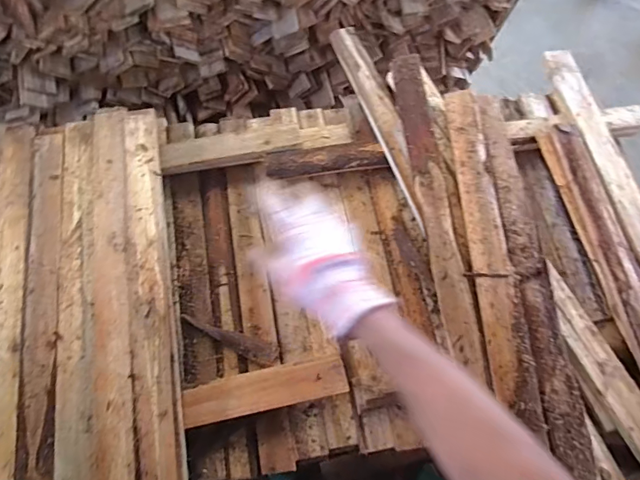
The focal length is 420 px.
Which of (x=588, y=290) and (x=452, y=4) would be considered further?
(x=452, y=4)

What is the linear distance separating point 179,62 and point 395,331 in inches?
43.85

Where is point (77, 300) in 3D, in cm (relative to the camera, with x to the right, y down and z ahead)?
(-28.9, 7.2, 47.7)

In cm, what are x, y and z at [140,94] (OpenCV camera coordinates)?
(-56.7, -45.7, 126.5)

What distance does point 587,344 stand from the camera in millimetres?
508

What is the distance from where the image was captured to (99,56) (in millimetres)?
1111

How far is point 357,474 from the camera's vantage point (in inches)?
51.26

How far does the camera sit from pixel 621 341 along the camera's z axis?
1.753 ft

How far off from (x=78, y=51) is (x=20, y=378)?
92.2cm

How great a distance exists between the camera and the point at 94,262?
19.39 inches

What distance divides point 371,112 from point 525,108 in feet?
0.91

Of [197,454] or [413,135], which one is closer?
[197,454]

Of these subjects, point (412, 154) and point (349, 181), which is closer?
point (412, 154)

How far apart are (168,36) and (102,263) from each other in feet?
2.83

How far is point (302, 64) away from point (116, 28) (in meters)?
0.57

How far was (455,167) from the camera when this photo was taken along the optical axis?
0.57 m

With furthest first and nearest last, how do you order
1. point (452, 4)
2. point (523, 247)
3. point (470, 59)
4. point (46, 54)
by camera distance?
1. point (470, 59)
2. point (452, 4)
3. point (46, 54)
4. point (523, 247)

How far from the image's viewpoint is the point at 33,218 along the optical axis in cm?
50.6

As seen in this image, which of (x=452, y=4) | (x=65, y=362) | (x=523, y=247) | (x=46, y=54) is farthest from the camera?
(x=452, y=4)

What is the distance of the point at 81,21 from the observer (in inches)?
38.56

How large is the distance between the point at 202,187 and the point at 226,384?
28.2 cm

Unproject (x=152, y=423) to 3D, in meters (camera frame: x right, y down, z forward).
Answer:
(-0.180, 0.196, 0.436)

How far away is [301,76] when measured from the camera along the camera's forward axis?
1369 millimetres
